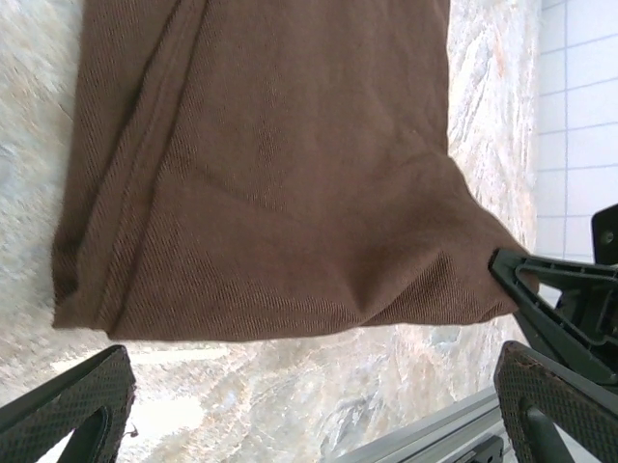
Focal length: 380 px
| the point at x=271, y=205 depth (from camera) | 0.187 m |
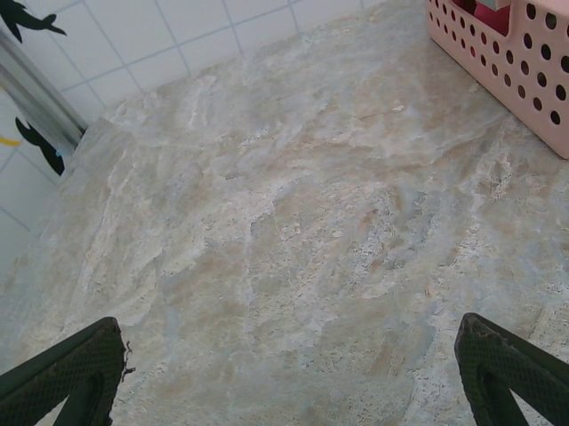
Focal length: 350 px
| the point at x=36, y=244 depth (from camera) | 0.313 m |
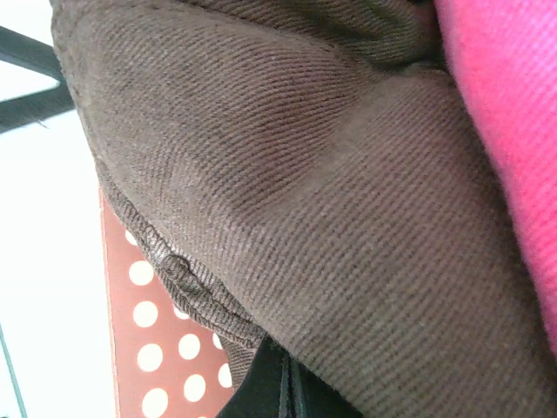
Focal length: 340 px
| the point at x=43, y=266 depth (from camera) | 0.370 m |
